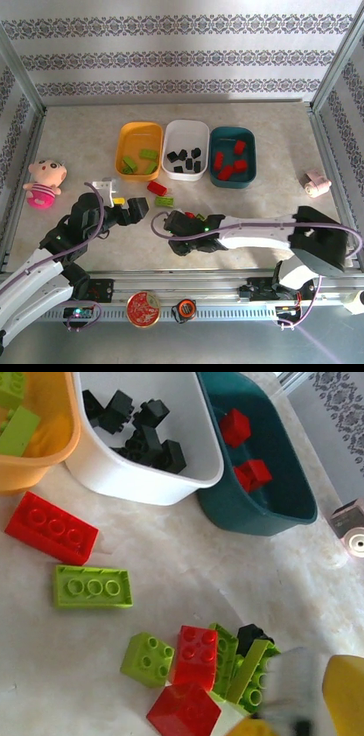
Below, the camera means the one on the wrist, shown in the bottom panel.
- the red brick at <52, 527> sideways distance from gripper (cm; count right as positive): -7.7
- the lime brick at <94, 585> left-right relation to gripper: left
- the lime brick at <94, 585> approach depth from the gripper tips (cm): 16.4
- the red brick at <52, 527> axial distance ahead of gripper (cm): 17.5
